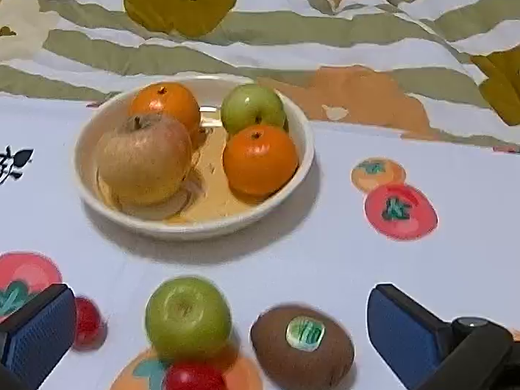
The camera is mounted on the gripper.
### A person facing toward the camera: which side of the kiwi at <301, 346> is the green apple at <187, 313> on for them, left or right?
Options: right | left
right

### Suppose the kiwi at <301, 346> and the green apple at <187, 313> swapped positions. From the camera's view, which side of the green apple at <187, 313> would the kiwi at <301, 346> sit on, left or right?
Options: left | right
left

